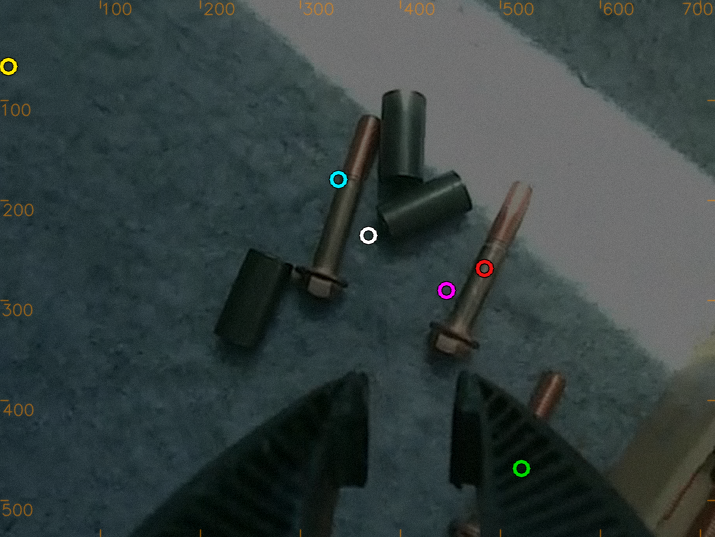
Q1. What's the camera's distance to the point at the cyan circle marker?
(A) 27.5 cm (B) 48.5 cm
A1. (A) 27.5 cm

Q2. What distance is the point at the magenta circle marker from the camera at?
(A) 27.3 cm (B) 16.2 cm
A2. (A) 27.3 cm

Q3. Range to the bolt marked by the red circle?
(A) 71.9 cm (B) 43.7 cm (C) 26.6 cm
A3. (C) 26.6 cm

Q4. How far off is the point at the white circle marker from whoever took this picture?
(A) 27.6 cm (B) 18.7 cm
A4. (A) 27.6 cm

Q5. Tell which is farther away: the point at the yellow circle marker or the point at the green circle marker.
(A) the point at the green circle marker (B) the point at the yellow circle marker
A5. (B) the point at the yellow circle marker

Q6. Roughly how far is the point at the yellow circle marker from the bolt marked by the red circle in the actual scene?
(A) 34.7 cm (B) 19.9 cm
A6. (B) 19.9 cm

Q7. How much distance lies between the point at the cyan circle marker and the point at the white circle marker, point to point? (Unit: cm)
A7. 2.5 cm

